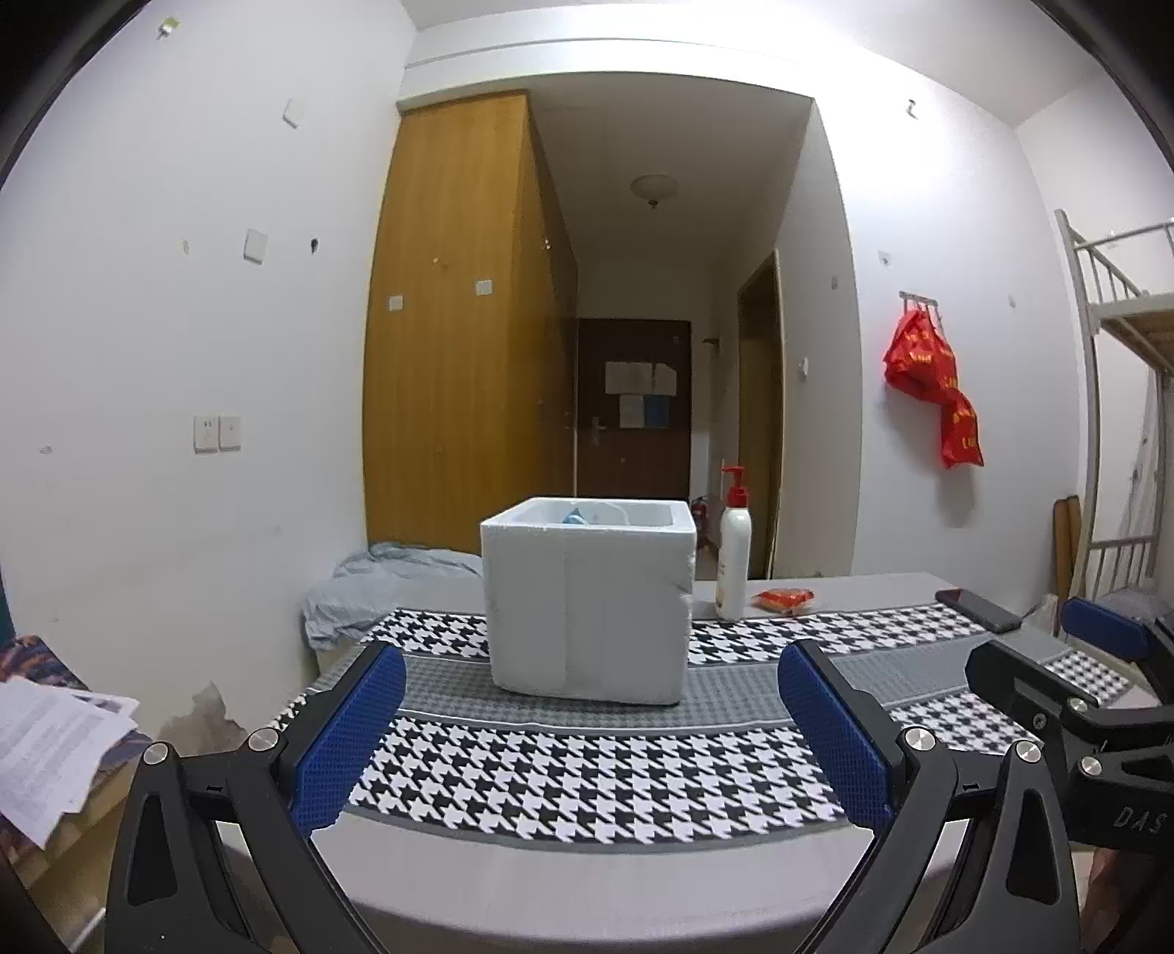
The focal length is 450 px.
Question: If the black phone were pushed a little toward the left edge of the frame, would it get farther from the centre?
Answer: No

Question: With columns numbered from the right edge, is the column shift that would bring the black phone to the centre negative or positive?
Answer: Positive

